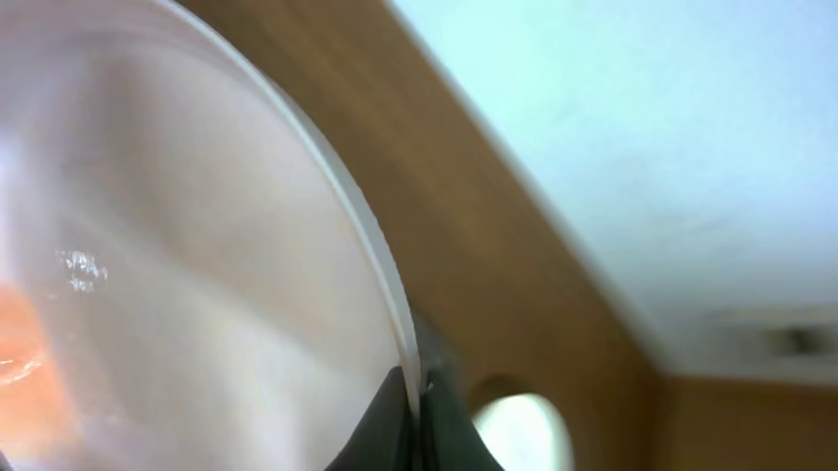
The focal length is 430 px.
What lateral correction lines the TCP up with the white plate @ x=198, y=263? Left: 0.061 m.
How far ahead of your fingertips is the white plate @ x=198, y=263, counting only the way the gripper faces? 0.033 m.
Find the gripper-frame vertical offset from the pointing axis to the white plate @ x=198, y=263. Up: 0.014 m.
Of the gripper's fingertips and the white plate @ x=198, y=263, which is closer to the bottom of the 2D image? The gripper's fingertips.
